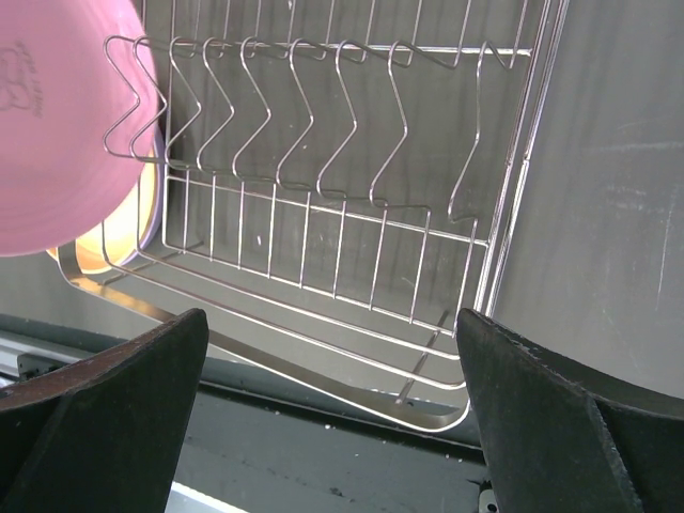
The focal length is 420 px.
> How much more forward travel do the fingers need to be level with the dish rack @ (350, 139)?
188 mm.
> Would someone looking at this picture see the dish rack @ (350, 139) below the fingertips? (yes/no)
No.
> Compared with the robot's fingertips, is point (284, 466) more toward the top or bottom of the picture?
Bottom.
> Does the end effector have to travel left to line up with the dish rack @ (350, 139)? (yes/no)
No.
